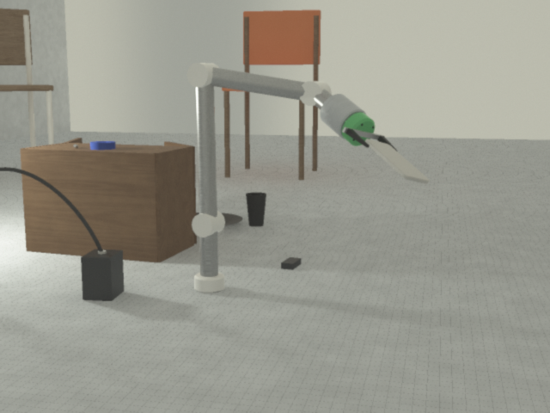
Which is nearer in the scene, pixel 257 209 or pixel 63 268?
pixel 63 268

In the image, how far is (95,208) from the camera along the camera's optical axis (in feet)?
6.32

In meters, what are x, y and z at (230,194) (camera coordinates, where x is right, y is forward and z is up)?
(-0.191, 3.070, 0.054)

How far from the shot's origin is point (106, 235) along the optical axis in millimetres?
1929

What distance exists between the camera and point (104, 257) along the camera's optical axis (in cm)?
154.5

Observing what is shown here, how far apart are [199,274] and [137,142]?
4.24m

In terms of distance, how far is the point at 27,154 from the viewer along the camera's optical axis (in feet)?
6.45

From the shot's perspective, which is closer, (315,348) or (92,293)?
(315,348)

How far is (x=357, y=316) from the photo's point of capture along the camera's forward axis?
146.3cm

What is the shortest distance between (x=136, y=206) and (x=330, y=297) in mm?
607

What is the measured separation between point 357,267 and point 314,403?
814 millimetres

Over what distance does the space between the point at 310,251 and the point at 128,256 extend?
0.51 meters

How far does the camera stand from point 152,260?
6.223 feet

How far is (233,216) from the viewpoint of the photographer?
8.151 ft

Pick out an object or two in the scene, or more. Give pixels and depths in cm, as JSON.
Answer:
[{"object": "cup", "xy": [256, 208], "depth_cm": 235.2}, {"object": "block", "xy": [290, 263], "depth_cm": 182.1}]

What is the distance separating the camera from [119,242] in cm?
191.9

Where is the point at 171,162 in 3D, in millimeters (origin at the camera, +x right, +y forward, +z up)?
(-280, 1927, 120)

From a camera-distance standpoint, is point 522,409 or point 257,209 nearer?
point 522,409
